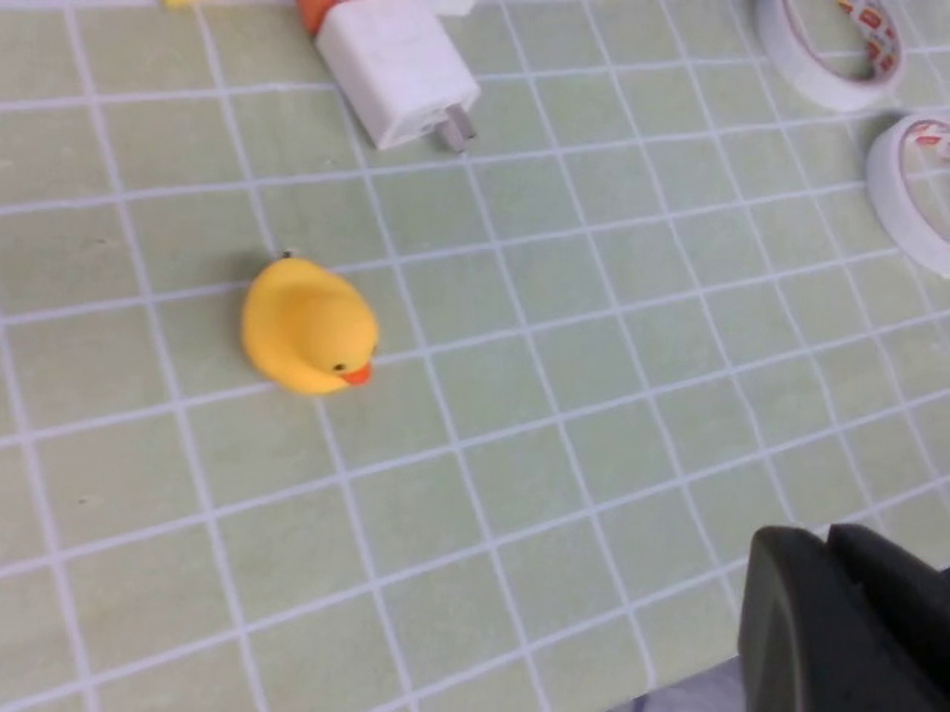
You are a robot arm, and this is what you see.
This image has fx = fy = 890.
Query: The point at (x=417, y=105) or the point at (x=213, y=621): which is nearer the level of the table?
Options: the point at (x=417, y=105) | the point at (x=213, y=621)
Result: the point at (x=213, y=621)
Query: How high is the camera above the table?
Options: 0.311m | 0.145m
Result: 0.311m
